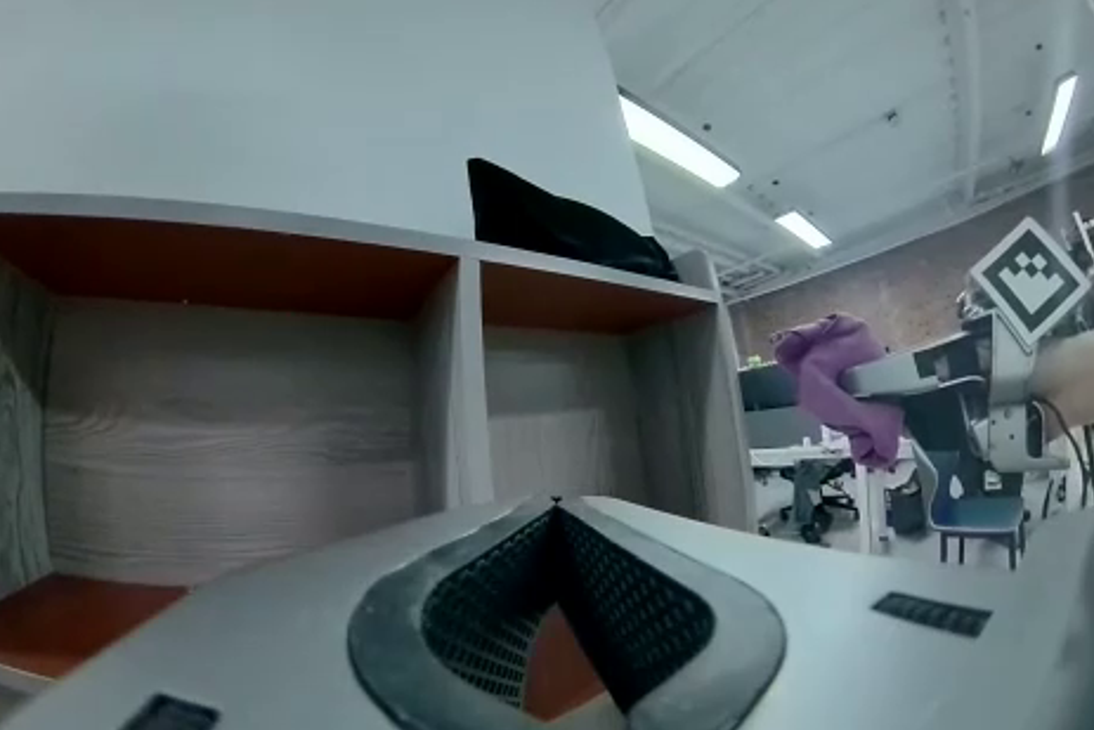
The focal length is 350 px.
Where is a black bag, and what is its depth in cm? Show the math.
Position in the image: (516, 213)
Edge pixels: (472, 195), (660, 278)
Size in pixels = √((660 - 472)² + (278 - 195)²) = 206 px
True size ≈ 17.6 cm
Depth = focal length × true size / size in pixels = 350 × 17.6 / 206 = 29.9 cm
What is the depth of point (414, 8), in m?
0.405
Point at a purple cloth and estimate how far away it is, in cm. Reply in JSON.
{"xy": [835, 343], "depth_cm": 25.3}
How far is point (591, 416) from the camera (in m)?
0.377
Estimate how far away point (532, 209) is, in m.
0.299
